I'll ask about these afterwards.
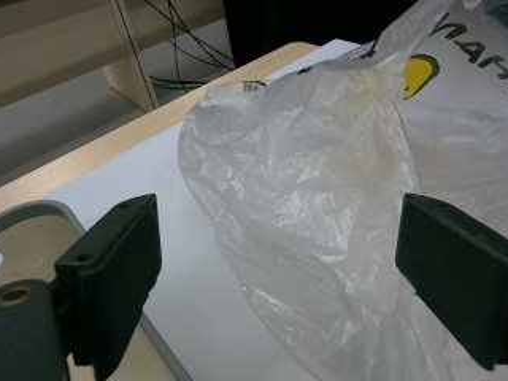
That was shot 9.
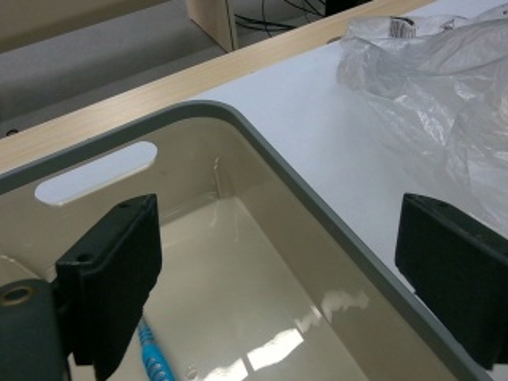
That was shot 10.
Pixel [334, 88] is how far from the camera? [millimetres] About 370 millimeters
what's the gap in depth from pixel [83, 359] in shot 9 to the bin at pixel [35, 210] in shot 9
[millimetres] About 166 millimeters
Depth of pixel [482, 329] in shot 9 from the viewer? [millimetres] About 72 millimeters
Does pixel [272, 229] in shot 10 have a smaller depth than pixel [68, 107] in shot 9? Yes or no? Yes
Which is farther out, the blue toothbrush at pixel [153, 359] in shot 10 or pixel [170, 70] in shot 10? Pixel [170, 70] in shot 10
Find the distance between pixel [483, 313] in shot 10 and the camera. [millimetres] About 72 millimeters
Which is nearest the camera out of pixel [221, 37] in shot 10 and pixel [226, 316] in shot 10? Pixel [226, 316] in shot 10
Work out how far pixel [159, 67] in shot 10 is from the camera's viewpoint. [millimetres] About 1827 millimeters
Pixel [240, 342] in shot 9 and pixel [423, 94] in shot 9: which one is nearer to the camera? Pixel [240, 342] in shot 9
